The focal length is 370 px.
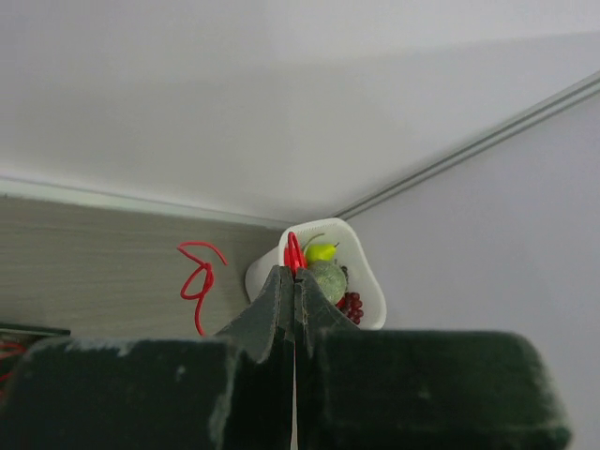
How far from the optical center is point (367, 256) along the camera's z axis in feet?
3.368

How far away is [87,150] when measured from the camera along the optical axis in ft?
1.824

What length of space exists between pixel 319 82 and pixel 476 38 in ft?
0.779

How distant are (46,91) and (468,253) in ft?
2.764

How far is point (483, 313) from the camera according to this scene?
82.1 centimetres

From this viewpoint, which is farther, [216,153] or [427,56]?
[216,153]

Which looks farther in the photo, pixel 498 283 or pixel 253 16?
pixel 498 283

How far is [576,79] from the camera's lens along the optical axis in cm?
71.0

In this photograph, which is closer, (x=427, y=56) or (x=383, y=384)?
(x=383, y=384)

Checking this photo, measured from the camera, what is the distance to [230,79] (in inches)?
19.71

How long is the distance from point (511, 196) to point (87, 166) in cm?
83.6

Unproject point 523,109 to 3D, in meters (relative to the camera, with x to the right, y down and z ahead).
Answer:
(0.471, -0.249, 0.771)

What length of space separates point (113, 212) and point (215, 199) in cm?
21.7

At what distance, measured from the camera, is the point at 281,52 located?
0.479 meters

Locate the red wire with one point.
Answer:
(208, 278)

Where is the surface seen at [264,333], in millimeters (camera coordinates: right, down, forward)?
(-8, 23, 80)

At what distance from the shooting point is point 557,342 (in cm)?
72.9

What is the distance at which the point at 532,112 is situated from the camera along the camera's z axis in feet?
2.506
